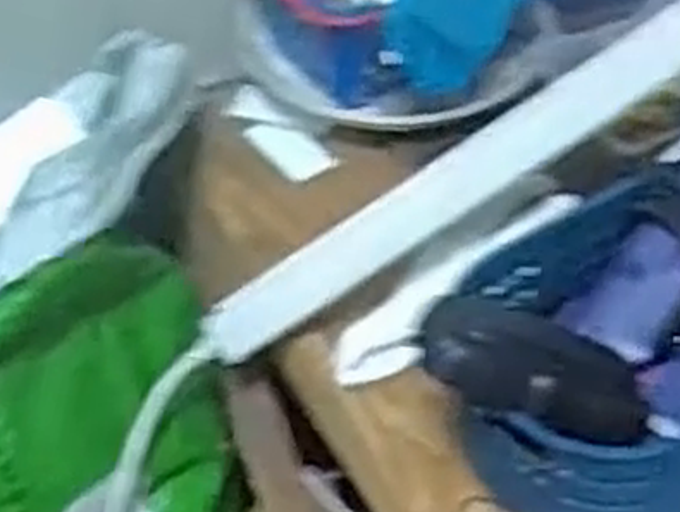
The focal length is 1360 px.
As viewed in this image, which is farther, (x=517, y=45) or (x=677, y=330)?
(x=517, y=45)

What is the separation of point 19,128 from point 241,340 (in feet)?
0.52

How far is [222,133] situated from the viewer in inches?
34.43

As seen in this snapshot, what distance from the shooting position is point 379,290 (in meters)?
0.75

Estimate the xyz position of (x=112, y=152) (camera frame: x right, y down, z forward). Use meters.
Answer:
(-0.120, -0.056, 0.742)

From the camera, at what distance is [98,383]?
744 millimetres

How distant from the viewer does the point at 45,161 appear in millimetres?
697

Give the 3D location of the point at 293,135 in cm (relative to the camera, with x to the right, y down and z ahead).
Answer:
(-2.9, -7.6, 85.9)

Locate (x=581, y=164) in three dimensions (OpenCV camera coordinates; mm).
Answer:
(139, -53, 781)

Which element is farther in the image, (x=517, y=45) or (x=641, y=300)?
(x=517, y=45)

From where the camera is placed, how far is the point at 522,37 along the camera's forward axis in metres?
0.88

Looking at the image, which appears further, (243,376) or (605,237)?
(243,376)

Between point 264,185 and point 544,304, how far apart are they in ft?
0.84

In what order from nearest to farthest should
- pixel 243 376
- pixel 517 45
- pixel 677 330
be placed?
pixel 677 330 → pixel 243 376 → pixel 517 45

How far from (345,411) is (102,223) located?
15.5 cm

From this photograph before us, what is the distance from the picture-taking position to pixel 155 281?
31.37 inches

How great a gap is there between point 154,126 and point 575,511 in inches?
12.63

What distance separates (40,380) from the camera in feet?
2.37

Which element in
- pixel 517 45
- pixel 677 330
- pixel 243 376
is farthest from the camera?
pixel 517 45

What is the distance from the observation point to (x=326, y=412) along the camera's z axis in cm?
73.3

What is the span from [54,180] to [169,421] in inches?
6.09

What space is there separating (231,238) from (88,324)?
10.5cm

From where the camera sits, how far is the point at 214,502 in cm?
80.5
